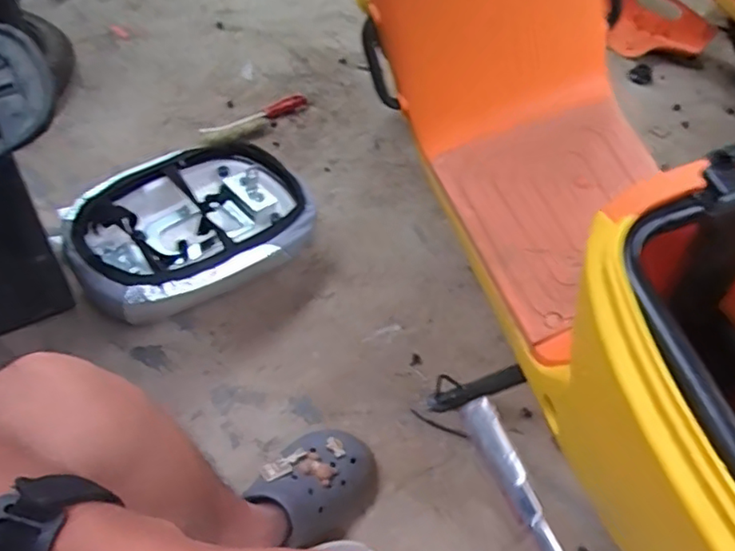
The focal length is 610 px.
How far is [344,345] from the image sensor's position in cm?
89.9

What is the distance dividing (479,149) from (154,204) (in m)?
0.48

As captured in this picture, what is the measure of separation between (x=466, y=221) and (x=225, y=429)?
0.42 metres

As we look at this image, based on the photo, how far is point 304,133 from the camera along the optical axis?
1.13 m

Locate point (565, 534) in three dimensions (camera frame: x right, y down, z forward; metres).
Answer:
(0.257, 0.337, 0.792)

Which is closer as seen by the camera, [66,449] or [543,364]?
[66,449]

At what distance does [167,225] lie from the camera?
0.90 metres

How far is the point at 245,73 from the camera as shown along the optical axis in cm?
117.7

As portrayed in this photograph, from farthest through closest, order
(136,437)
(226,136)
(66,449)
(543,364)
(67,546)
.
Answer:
(226,136) > (543,364) > (136,437) > (66,449) > (67,546)

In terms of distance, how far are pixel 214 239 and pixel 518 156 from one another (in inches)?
17.73

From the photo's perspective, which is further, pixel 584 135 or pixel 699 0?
pixel 699 0

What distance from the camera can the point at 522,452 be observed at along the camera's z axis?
0.87 meters

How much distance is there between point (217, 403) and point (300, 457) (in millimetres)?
152

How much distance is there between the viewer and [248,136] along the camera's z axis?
1105mm

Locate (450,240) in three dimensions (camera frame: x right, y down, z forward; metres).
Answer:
(0.143, -0.060, 1.051)

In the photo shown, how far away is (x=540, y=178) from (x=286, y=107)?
55.5cm

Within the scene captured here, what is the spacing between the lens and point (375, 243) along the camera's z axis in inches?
41.03

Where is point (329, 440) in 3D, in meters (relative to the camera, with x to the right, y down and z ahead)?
(-0.048, 0.209, 0.770)

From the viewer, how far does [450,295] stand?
3.221 feet

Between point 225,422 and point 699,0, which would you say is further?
point 699,0

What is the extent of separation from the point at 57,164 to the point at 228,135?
0.29m

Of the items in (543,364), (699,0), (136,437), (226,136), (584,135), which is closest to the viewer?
(136,437)

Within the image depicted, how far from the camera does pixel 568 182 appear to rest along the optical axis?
2.608 feet
